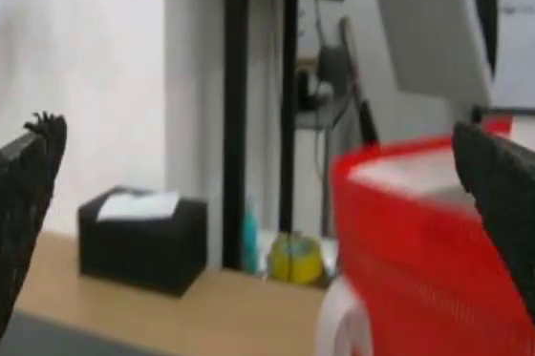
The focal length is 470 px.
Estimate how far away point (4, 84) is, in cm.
101.4
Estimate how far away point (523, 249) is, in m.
0.10
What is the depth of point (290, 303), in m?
0.76
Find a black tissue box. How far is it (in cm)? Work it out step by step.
Pixel: (156, 254)
Edges: (78, 229), (205, 251)
Apparent span = √((205 − 78)² + (251 − 229)²) = 129 px
Real span ≈ 22.6 cm
Depth = focal length × real span ÷ apparent span = 470 × 22.6 ÷ 129 = 82.3 cm
